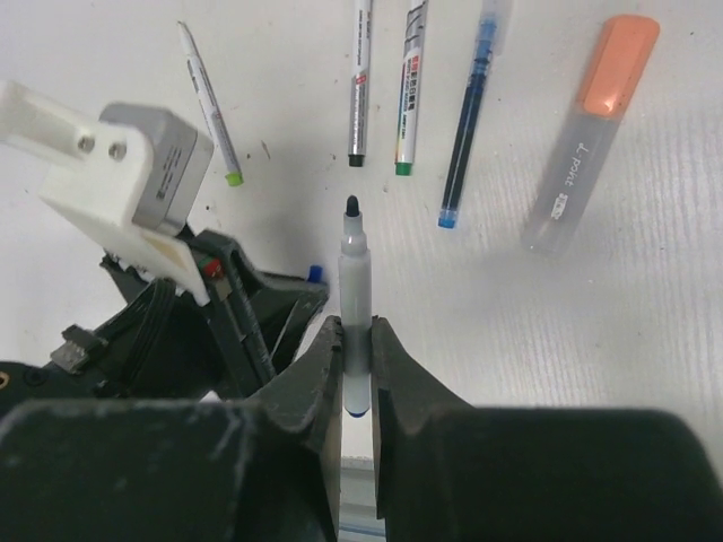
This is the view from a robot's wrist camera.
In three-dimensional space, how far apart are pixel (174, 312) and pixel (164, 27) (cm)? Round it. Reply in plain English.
Close to 26 centimeters.

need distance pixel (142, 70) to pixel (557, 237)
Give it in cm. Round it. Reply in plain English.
They're about 34 centimeters apart.

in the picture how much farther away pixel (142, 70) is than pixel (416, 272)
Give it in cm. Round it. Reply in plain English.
Roughly 8 centimeters.

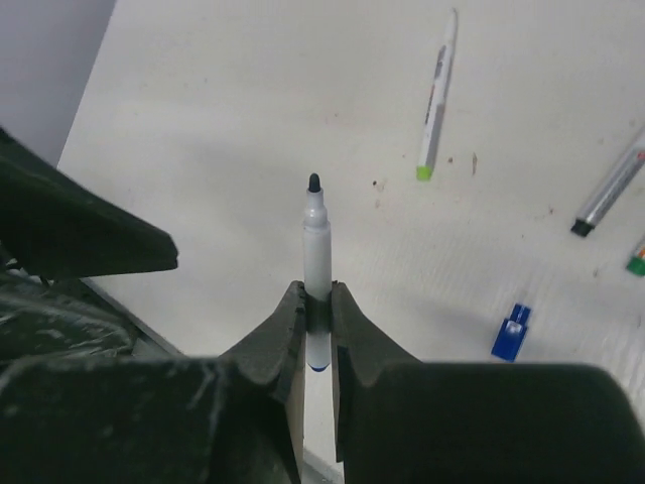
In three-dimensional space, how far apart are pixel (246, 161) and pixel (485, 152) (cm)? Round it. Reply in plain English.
Close to 22 centimeters.

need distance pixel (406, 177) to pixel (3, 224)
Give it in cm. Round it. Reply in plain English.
They're about 23 centimeters apart.

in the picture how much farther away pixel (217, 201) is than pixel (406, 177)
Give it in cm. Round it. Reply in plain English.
Roughly 11 centimeters.

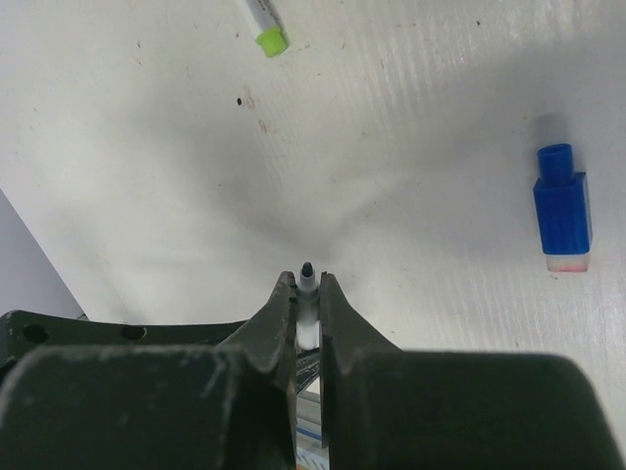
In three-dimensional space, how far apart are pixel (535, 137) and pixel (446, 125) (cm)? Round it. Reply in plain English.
Close to 3 centimeters.

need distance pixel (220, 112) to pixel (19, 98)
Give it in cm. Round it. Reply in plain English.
They're about 27 centimeters apart.

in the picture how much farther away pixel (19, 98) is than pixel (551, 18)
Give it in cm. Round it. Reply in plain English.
Roughly 24 centimeters.

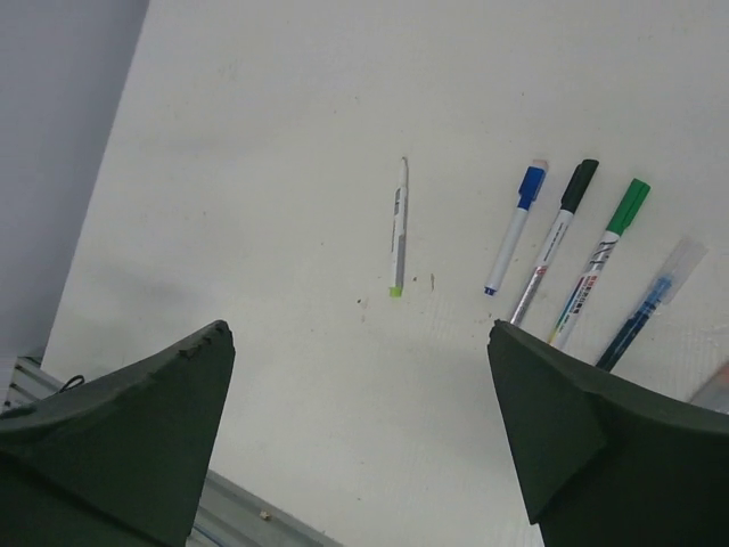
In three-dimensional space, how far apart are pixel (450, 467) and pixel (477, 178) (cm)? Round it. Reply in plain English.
Close to 23 centimeters.

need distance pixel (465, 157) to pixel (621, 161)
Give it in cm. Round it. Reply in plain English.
They're about 12 centimeters apart.

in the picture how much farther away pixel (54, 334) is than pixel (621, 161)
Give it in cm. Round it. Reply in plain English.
Roughly 36 centimeters.

